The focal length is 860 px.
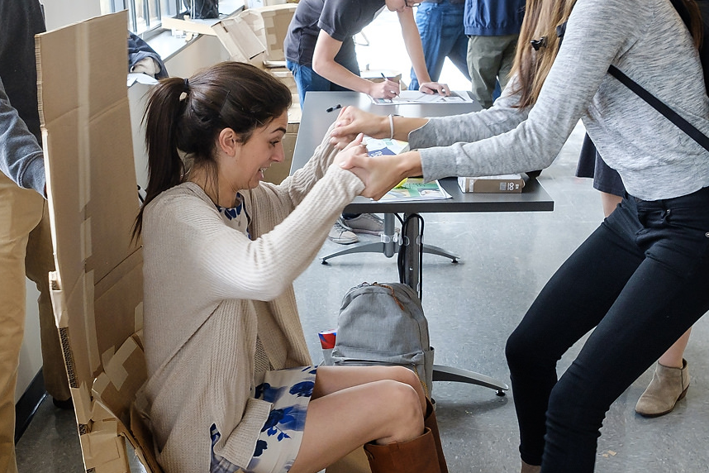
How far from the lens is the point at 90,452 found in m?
1.36

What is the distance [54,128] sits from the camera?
1.24 m

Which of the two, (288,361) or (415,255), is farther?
(415,255)

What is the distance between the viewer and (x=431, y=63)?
5.10 meters

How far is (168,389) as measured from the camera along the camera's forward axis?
152cm

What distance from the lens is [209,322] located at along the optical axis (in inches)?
59.3

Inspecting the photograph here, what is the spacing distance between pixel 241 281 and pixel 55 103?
1.34 ft

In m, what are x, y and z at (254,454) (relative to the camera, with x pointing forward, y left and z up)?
(1.53, 0.18, -0.39)

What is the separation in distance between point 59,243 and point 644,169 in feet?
3.40

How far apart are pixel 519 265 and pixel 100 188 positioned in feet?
8.44

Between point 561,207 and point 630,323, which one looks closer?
point 630,323

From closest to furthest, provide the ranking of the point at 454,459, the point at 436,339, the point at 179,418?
the point at 179,418, the point at 454,459, the point at 436,339

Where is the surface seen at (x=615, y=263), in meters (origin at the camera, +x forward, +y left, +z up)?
(1.76, -0.51, -0.05)

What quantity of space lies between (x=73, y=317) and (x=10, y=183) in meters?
0.77

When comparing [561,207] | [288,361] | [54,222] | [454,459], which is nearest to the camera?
[54,222]

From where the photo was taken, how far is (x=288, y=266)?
4.58ft

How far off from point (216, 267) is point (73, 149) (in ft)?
1.00

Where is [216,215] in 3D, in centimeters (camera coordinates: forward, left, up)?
(149, 24, 4)

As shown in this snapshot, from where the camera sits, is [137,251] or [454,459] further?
[454,459]

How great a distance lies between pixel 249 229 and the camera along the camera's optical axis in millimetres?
1696

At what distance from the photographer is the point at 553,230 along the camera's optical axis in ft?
13.7

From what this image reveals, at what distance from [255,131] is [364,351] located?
0.94m

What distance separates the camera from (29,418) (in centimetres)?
252
